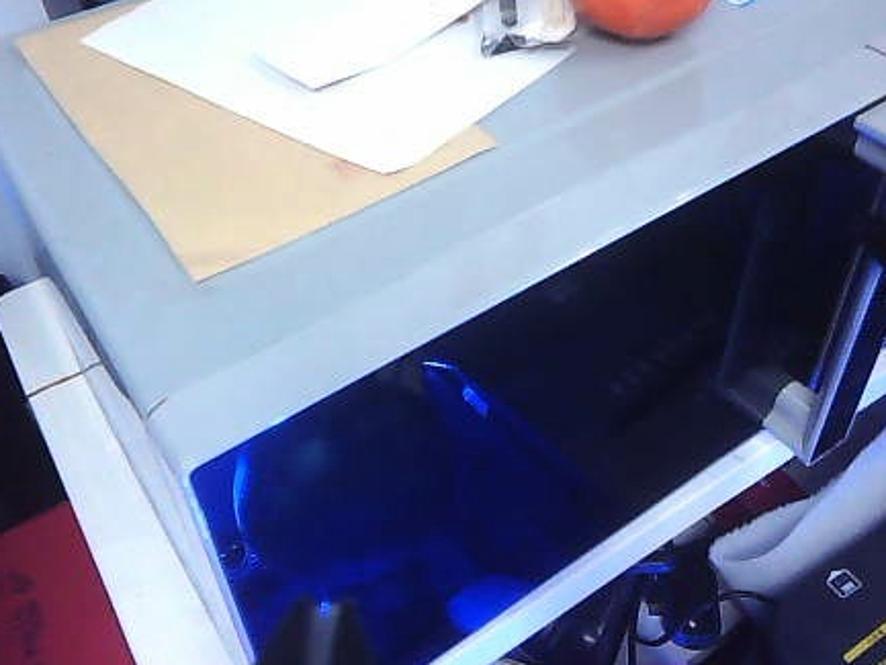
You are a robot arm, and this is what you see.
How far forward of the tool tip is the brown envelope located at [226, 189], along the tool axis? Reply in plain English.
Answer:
Estimated 285 mm.
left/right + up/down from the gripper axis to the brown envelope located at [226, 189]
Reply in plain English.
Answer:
You'd move 72 mm to the left and 88 mm down.
